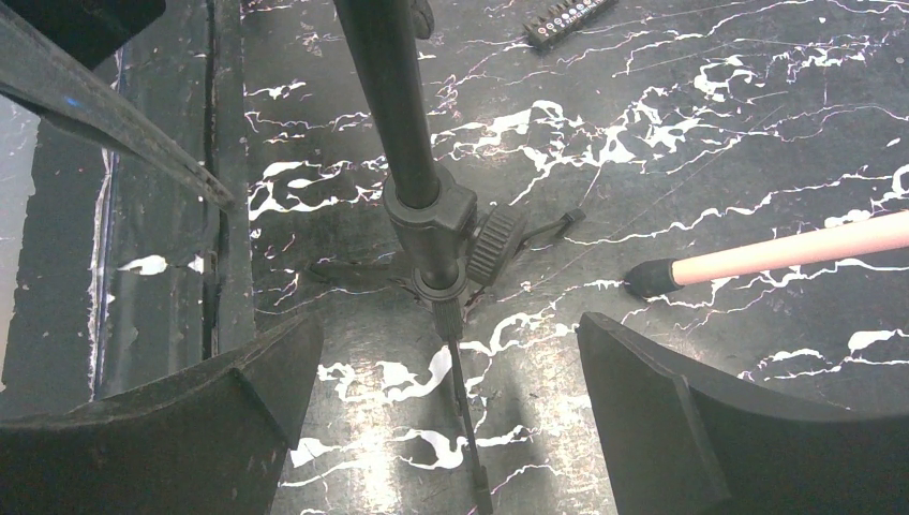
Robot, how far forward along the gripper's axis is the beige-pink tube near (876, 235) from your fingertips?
38 mm
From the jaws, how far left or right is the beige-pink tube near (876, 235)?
Right 164 mm
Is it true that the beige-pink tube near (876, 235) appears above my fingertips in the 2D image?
Yes
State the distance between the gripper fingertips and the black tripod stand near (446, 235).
41 mm
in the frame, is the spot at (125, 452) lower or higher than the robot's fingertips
Lower
